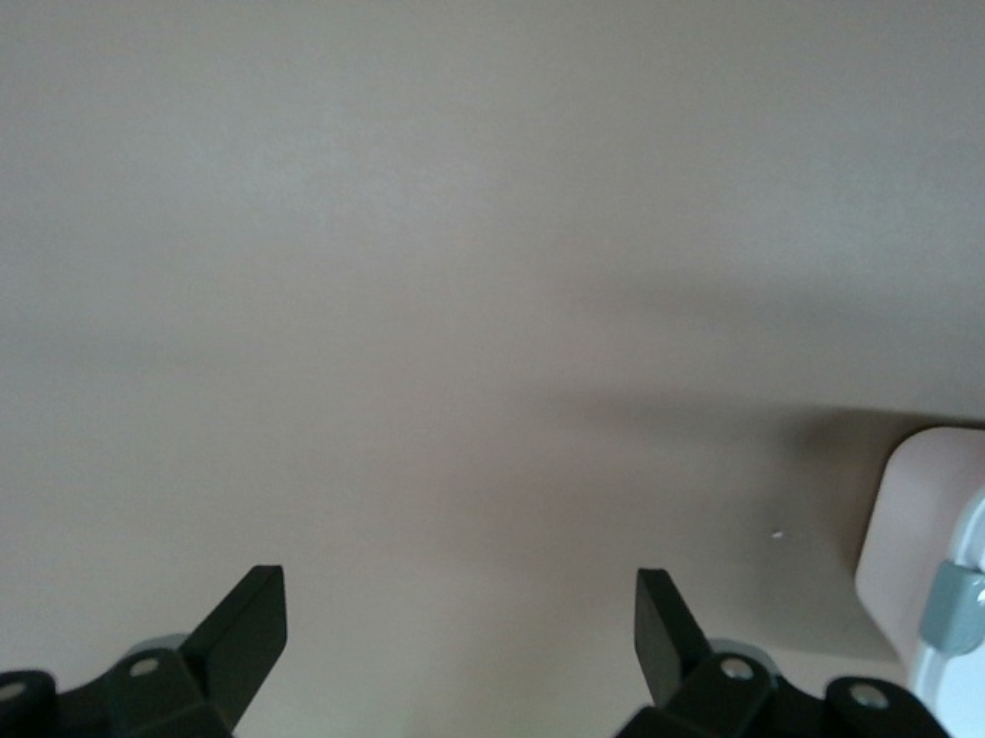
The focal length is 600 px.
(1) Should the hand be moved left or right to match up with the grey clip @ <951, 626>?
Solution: right
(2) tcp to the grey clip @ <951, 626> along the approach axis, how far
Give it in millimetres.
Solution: 232
